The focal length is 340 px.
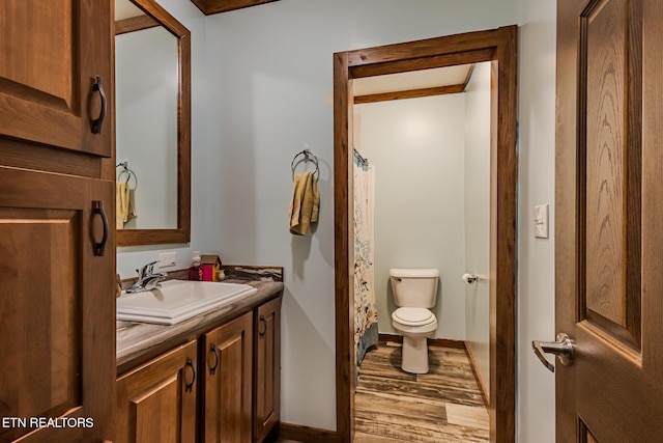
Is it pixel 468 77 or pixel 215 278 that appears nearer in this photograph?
pixel 215 278

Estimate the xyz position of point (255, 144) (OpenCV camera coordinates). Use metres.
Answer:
(-0.45, -0.46, 1.99)

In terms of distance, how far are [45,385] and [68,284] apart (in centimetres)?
18

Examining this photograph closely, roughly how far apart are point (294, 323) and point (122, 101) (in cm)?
144

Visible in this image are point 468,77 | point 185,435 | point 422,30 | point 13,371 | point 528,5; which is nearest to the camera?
point 13,371

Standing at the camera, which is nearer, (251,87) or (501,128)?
(501,128)

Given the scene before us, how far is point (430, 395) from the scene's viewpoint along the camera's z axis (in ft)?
7.79

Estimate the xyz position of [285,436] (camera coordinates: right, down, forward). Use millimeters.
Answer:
(-264, 1227, 1919)

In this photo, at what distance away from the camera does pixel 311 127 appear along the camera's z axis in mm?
1890

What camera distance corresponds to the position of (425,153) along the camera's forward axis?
327cm

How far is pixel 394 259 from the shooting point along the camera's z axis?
11.1 ft

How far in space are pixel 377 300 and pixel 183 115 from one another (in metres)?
2.46

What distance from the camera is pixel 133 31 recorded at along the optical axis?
64.6 inches

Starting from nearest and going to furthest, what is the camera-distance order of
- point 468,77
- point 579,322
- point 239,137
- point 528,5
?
point 579,322 < point 528,5 < point 239,137 < point 468,77

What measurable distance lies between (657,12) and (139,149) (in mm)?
1891

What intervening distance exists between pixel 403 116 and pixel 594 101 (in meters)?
2.76

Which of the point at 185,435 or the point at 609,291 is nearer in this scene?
the point at 609,291

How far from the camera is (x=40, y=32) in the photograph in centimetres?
61

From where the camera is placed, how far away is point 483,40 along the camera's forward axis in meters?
1.62

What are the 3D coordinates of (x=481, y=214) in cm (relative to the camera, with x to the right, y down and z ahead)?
(110, -5, 246)

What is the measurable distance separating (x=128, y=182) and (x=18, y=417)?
1303mm

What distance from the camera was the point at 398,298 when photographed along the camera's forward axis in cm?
322

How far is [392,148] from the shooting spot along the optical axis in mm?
3359
